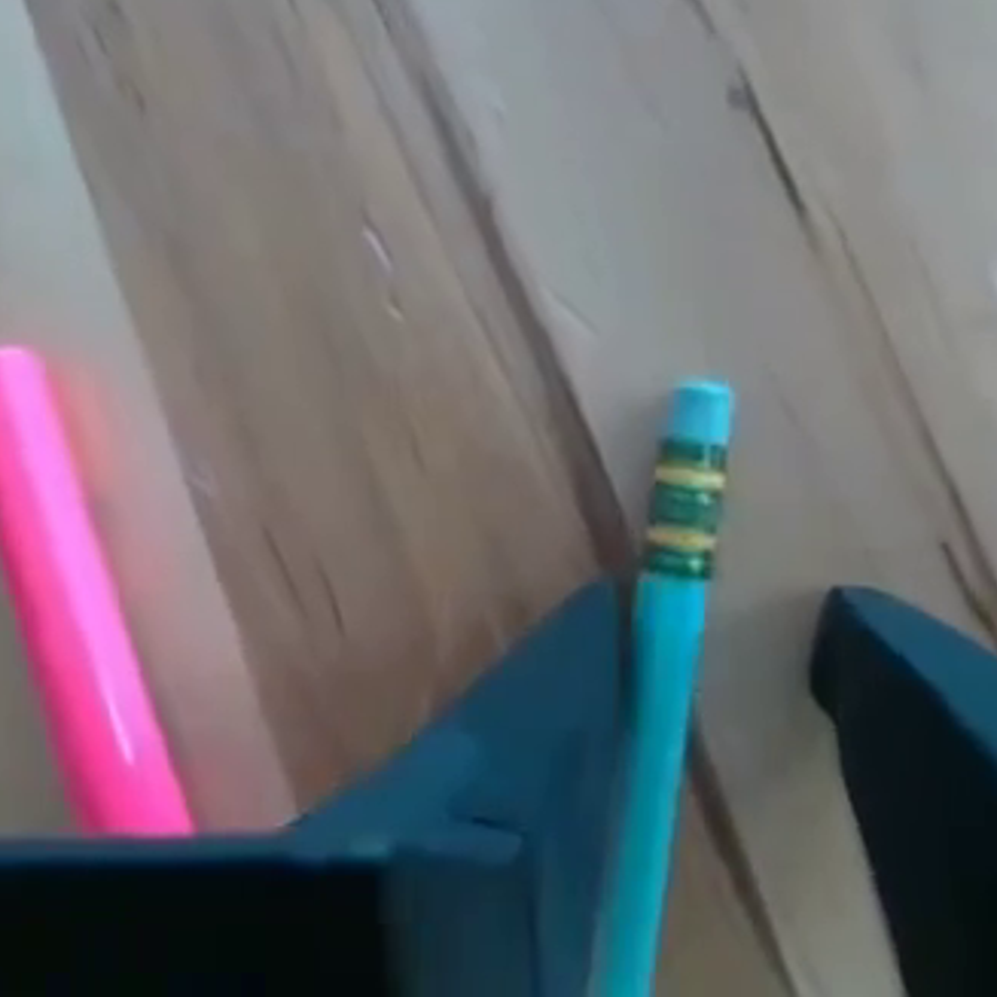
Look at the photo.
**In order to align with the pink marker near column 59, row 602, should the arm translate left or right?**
left

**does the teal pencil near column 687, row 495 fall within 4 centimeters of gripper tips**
yep

